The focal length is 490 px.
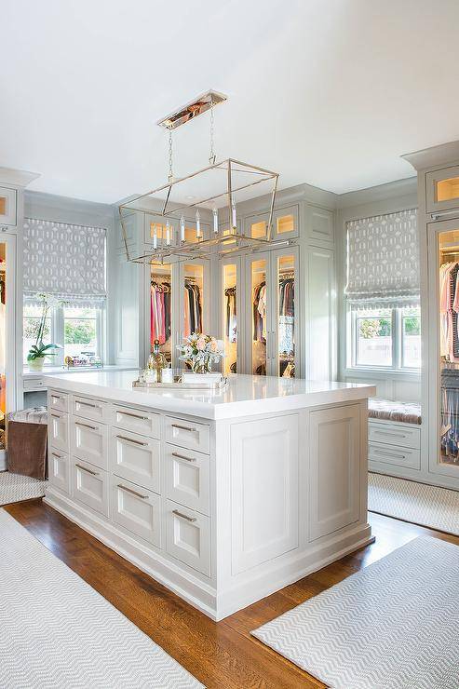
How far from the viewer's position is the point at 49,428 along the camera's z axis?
3705mm

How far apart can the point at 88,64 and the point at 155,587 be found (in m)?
2.87

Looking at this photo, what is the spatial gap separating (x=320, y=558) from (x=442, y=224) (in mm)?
2924

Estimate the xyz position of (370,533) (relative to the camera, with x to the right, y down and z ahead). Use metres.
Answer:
(0.86, 1.16, 2.99)

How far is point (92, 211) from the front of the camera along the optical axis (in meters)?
5.70

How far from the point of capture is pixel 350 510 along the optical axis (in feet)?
9.39

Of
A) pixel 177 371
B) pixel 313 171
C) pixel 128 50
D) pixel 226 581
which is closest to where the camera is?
pixel 226 581

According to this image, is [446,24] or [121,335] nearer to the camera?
[446,24]

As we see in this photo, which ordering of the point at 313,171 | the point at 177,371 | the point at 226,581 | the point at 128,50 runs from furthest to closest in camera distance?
the point at 313,171 > the point at 177,371 > the point at 128,50 > the point at 226,581

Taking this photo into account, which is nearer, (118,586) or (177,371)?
(118,586)

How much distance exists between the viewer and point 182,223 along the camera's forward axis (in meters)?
3.04

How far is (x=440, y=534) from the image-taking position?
10.1ft

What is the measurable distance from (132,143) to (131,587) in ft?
10.6

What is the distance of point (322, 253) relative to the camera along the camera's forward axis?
17.5 ft

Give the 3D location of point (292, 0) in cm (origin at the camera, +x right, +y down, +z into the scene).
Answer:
(29, -158, 224)

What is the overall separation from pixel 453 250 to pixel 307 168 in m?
1.52

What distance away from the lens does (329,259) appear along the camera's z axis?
5422 mm

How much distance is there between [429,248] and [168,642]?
3.59 meters

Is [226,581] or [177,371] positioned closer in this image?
[226,581]

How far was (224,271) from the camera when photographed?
6039mm

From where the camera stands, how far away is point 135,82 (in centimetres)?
297

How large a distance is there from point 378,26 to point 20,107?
2336 mm

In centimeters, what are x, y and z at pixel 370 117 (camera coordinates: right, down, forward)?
(101, -163, 352)
